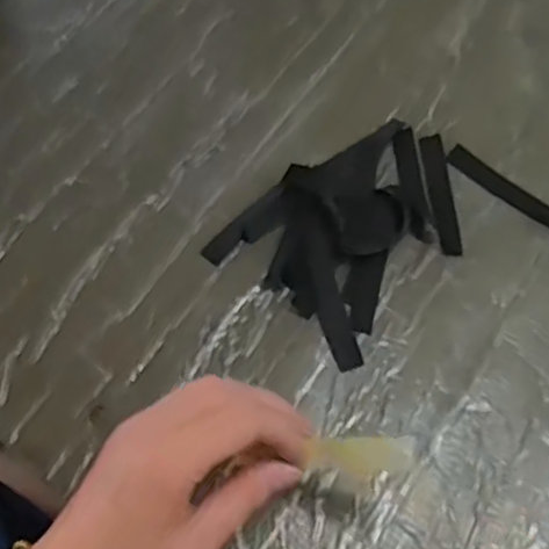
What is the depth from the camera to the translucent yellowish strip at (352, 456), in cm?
35.6
